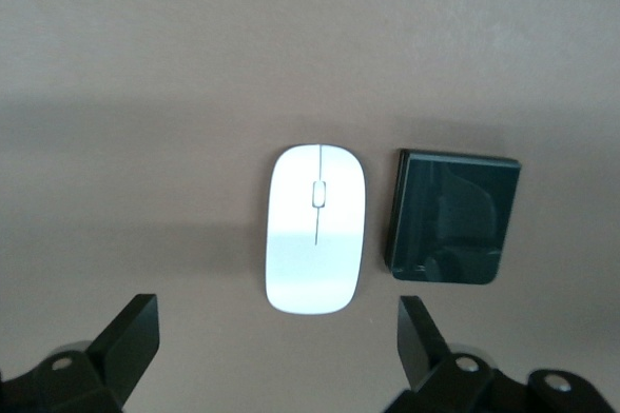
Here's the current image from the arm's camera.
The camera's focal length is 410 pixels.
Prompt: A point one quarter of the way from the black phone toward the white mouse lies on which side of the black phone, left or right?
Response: Left.

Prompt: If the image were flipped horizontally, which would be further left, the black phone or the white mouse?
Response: The black phone.

